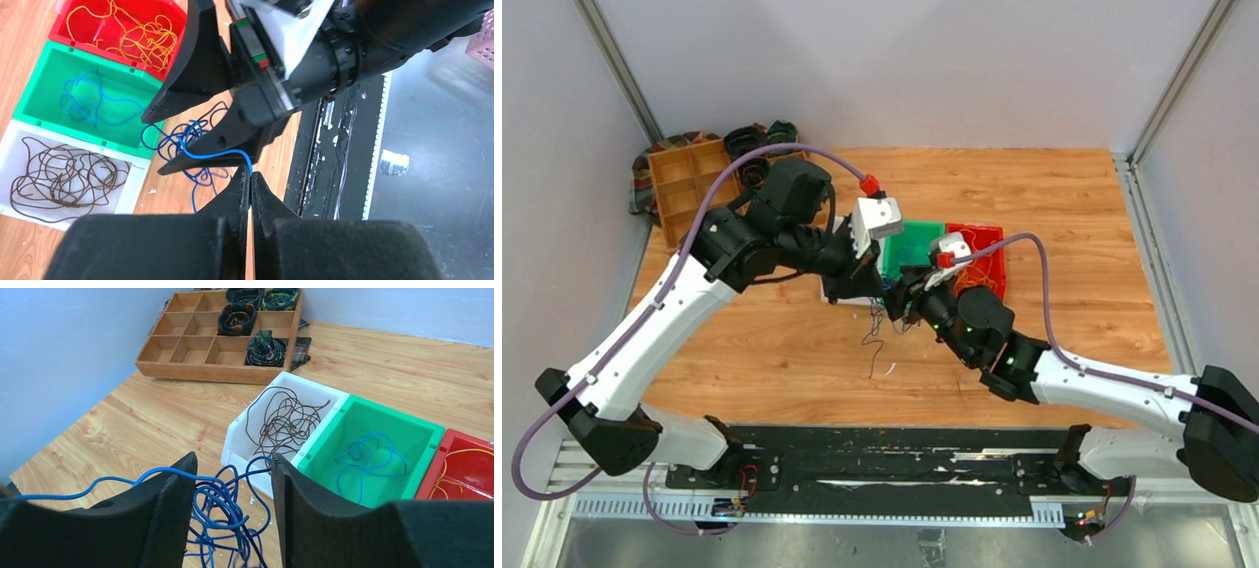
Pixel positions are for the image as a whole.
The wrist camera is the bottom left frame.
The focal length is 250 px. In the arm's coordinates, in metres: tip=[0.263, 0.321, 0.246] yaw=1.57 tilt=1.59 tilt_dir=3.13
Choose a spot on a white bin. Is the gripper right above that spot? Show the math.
White bin: at (243, 435)
Spot straight below the gripper: (277, 559)
Error right in the image ≈ -0.034 m
Error up in the image ≈ 0.166 m
Image right, in the arm's axes = (cos(yaw), sin(yaw)) = (cos(1.57), sin(1.57)) = (0.001, 1.000)
Image up, in the arm's axes = (-sin(yaw), cos(yaw)) = (-1.000, 0.001)
Move = error right · image right + error up · image up = -0.034 · (0.001, 1.000) + 0.166 · (-1.000, 0.001) = (-0.166, -0.034) m
Target = tip + move = (0.263, 0.321) + (-0.166, -0.034) = (0.097, 0.287) m
Length of the move = √((-0.166)² + (-0.034)²) = 0.169 m
Lined up (within 0.02 m)? 0.169 ≥ 0.02, so no
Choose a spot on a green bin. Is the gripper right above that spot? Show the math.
Green bin: at (326, 463)
Spot straight below the gripper: (277, 559)
Error right in the image ≈ 0.086 m
Error up in the image ≈ 0.122 m
Image right, in the arm's axes = (cos(yaw), sin(yaw)) = (cos(1.57), sin(1.57)) = (0.001, 1.000)
Image up, in the arm's axes = (-sin(yaw), cos(yaw)) = (-1.000, 0.001)
Move = error right · image right + error up · image up = 0.086 · (0.001, 1.000) + 0.122 · (-1.000, 0.001) = (-0.122, 0.086) m
Target = tip + move = (0.263, 0.321) + (-0.122, 0.086) = (0.141, 0.407) m
Length of the move = √((-0.122)² + 0.086²) = 0.149 m
Lined up (within 0.02 m)? 0.149 ≥ 0.02, so no
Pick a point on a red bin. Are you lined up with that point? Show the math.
Red bin: at (434, 475)
Spot straight below the gripper: (277, 559)
Error right in the image ≈ 0.184 m
Error up in the image ≈ 0.055 m
Image right, in the arm's axes = (cos(yaw), sin(yaw)) = (cos(1.57), sin(1.57)) = (0.001, 1.000)
Image up, in the arm's axes = (-sin(yaw), cos(yaw)) = (-1.000, 0.001)
Move = error right · image right + error up · image up = 0.184 · (0.001, 1.000) + 0.055 · (-1.000, 0.001) = (-0.055, 0.184) m
Target = tip + move = (0.263, 0.321) + (-0.055, 0.184) = (0.208, 0.505) m
Length of the move = √((-0.055)² + 0.184²) = 0.192 m
Lined up (within 0.02 m)? 0.192 ≥ 0.02, so no
